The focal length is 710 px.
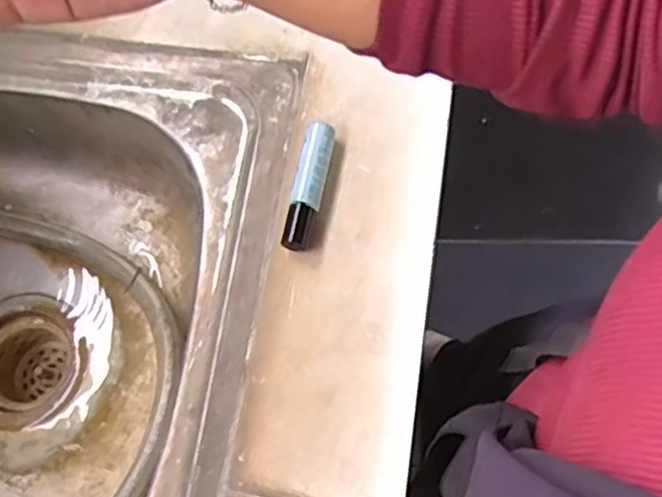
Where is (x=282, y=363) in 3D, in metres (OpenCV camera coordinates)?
(-0.030, 0.070, 0.433)

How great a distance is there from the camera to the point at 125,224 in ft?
1.93

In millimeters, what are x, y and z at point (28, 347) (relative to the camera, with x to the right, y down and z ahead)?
(-271, 89, 632)

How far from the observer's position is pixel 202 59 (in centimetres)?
49.9

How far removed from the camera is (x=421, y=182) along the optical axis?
1.509 ft

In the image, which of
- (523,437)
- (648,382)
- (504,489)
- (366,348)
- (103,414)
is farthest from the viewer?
(103,414)

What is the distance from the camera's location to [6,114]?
0.54 meters

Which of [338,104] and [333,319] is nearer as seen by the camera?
[333,319]

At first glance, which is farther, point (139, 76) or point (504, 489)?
point (139, 76)

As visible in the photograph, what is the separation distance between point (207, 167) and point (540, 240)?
0.91 meters

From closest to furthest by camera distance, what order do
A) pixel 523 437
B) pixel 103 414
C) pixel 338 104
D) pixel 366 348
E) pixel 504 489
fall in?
1. pixel 504 489
2. pixel 523 437
3. pixel 366 348
4. pixel 338 104
5. pixel 103 414

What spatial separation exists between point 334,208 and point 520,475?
272 millimetres

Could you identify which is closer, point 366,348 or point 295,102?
point 366,348

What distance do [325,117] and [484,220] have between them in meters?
0.83

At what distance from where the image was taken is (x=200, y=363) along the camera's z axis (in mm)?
440

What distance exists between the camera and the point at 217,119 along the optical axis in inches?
19.41

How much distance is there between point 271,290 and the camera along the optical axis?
0.45 meters

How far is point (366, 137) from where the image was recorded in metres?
0.48

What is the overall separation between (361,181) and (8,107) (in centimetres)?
27.8

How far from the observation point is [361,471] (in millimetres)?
412

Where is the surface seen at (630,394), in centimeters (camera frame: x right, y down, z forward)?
(8.5, 4.2, 20.1)

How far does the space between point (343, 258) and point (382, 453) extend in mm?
122

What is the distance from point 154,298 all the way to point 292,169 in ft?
0.51
